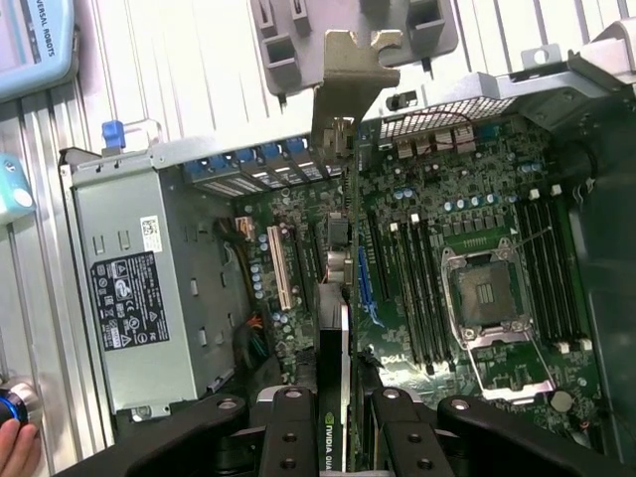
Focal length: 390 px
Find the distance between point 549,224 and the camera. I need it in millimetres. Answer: 376
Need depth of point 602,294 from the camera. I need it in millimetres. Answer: 347
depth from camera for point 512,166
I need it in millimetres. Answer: 383
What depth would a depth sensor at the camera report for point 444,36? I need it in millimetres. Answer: 408
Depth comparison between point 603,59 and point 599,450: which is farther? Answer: point 599,450
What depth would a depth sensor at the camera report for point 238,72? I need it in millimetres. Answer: 439
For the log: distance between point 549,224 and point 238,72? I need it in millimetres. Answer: 363
